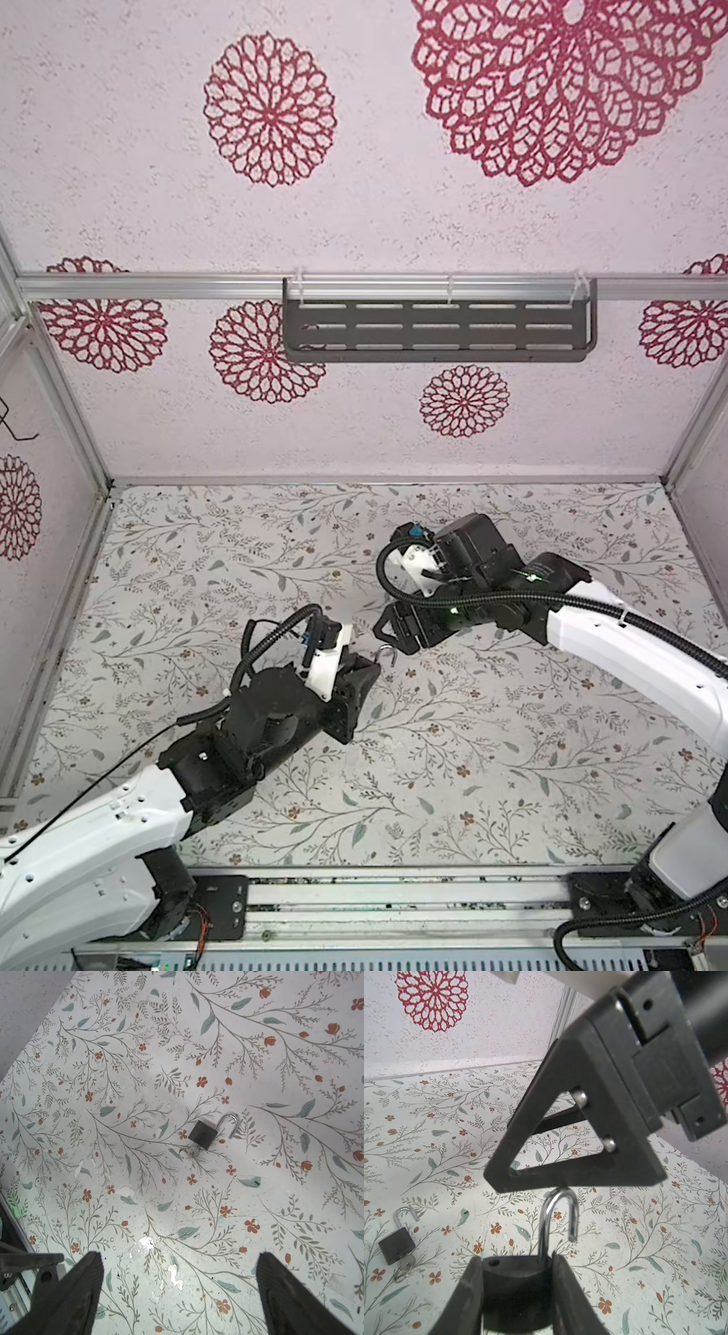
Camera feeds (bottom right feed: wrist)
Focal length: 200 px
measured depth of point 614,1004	6.4 cm
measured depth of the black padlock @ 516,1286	8.5 cm
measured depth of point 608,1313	27.2 cm
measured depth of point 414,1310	20.3 cm
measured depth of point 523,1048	74.3 cm
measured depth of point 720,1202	50.7 cm
